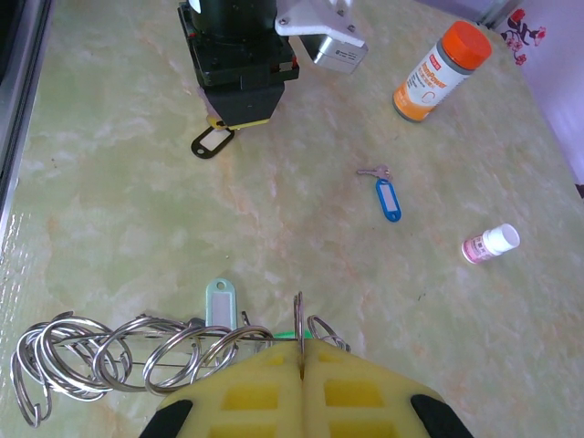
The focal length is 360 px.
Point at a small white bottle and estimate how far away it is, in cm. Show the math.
Location: (499, 239)
Endpoints: (464, 254), (517, 233)
Apparent size = sqrt((517 - 464)**2 + (254 - 233)**2) = 57 px
True size ~ 5.5 cm
Depth = focal length * true size / apparent size = 360 * 5.5 / 57 = 34.7 cm
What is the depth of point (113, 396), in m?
0.216
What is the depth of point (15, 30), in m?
0.289
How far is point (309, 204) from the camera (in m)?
0.334
